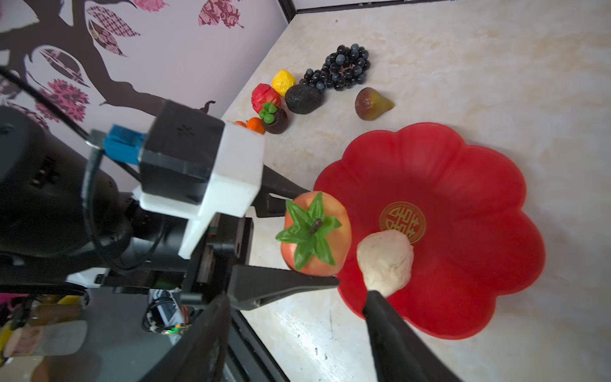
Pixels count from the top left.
Prompt: would the gripper's fingertips end up short of the pear after going 3in forward? (Y/N)
Response: Y

Prompt: Destination is the tomato at <336, 228>. Moving the pear there: closer to the camera or farther from the camera?
Response: closer

Prompt: Quick check: is the tomato at <336, 228> more than 2in off the gripper's aim line? (Y/N)
Response: N

Prompt: State whether the pear appears to the left or right of the gripper in the photo.
Response: right

